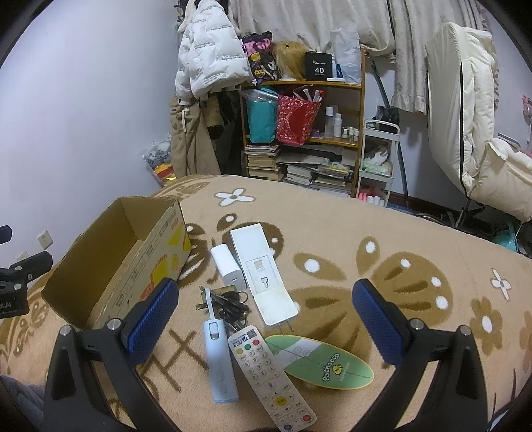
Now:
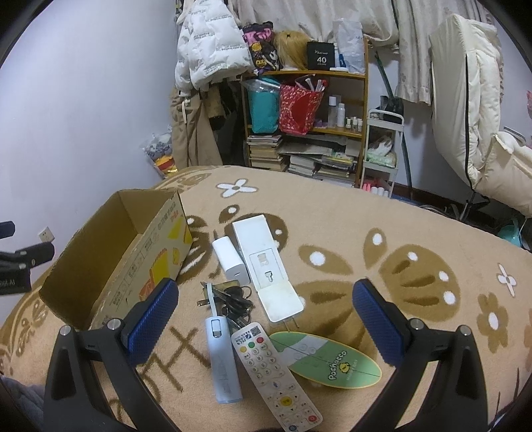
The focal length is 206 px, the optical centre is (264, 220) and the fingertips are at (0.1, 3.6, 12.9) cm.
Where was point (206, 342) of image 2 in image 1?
[204, 344]
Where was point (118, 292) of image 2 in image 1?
[121, 294]
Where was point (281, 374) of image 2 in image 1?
[276, 375]
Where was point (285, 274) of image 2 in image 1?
[280, 281]
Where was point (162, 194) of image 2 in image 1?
[163, 202]
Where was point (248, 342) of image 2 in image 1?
[245, 344]
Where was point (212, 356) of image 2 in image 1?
[210, 357]
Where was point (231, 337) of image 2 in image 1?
[228, 339]
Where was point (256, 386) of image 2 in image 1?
[252, 386]
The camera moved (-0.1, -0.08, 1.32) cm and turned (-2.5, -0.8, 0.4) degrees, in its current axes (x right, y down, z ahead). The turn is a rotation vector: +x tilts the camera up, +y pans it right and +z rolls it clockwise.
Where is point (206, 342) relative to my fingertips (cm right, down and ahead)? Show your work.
Match in image 1: (204, 344)
Lens distortion: too large to triangulate
Depth by eye ≈ 21.3 cm
Right of the camera ≈ -7.1 cm
Down from the camera ≈ 14.9 cm
Offset = (right, down, depth) - fingertips = (-7.1, 14.9, 21.3) - (0.1, 3.6, 12.9) = (-7.2, 11.3, 8.4) cm
Between the fingers? no
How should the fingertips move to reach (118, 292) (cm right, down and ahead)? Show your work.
Match in image 1: (121, 294)
Lens distortion: noticeable, but triangulation still works here
Corrected for the turn = (121, 294) rotated by (2.5, 0.8, -0.4) degrees = (128, 284)
Disparity in x = 128 - 118 = 10 px
Pixels from centre = 128 - 264 = -136 px
Depth = (focal length · move right - pixels from centre · move ahead) / disparity = (206 · (-0.1) - (-136) · 1.32) / 10 = (-20.6 - (-179.52)) / 10 = 158.92 / 10 = 15.9 cm
Right of the camera ≈ -14.7 cm
Down from the camera ≈ 7.2 cm
Offset = (right, down, depth) - fingertips = (-14.7, 7.2, 15.9) - (0.1, 3.6, 12.9) = (-14.8, 3.6, 3.0) cm
Between the fingers? no
